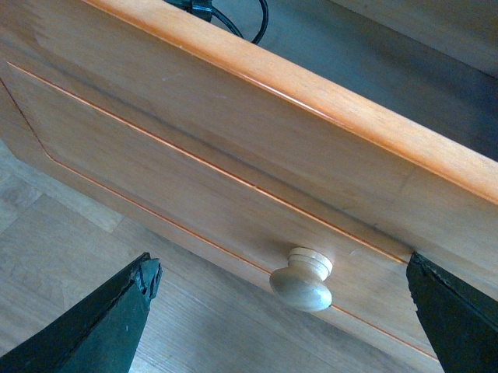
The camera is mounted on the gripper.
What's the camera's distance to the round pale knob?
4 inches.
